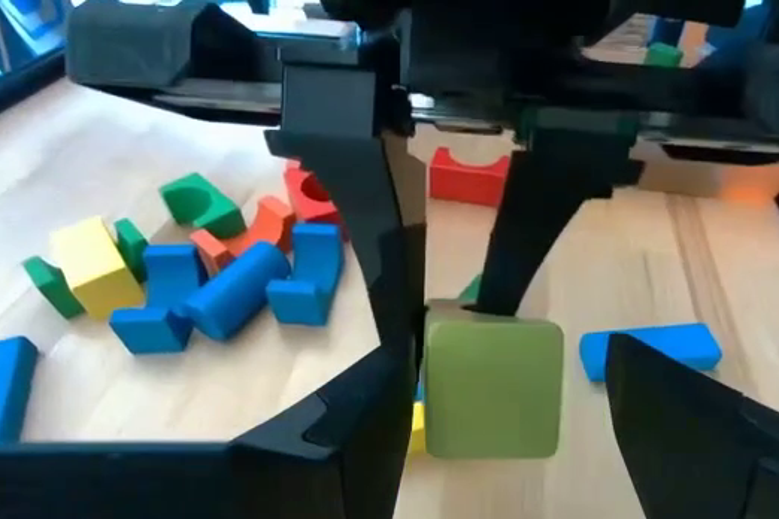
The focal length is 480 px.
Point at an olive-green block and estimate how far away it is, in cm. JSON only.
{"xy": [493, 391], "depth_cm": 11.5}
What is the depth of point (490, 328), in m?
0.113
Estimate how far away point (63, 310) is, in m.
0.284
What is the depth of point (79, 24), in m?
0.103
